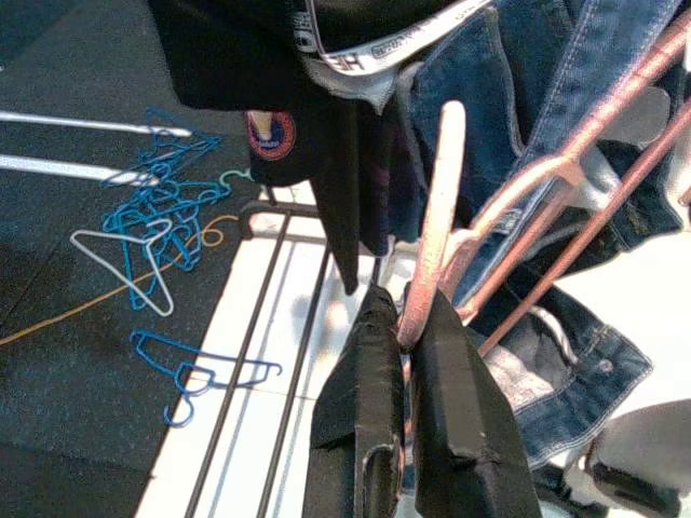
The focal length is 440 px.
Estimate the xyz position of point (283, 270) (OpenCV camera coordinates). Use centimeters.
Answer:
(-14.6, 2.5, 96.9)

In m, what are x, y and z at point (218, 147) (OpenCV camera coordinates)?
(-0.350, -0.299, 1.169)

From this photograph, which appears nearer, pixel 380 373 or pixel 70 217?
pixel 380 373

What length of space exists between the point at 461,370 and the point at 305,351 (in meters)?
0.754

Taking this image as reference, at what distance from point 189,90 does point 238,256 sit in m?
0.636

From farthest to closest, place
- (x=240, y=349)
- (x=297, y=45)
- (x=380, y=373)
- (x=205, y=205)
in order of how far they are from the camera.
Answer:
(x=205, y=205)
(x=240, y=349)
(x=297, y=45)
(x=380, y=373)

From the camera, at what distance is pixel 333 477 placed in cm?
6.0

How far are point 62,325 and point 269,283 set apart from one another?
1.494ft

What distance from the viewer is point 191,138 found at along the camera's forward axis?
1194 millimetres

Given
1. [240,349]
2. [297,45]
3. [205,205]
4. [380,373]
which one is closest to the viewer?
[380,373]

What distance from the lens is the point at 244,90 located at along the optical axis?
0.401 metres

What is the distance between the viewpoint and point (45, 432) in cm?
79.3

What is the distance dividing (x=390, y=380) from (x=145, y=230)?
1093 millimetres

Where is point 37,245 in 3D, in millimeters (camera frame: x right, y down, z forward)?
(-739, -32, 1031)

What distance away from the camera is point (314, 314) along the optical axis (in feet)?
2.759

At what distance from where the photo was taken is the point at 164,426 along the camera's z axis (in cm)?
79.5

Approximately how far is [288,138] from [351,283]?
0.418 metres

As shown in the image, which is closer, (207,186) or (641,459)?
(641,459)

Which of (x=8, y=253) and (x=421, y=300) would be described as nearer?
(x=421, y=300)

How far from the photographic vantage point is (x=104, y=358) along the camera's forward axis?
2.848ft

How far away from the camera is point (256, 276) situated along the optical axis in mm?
965

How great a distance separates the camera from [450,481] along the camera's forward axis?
0.059m
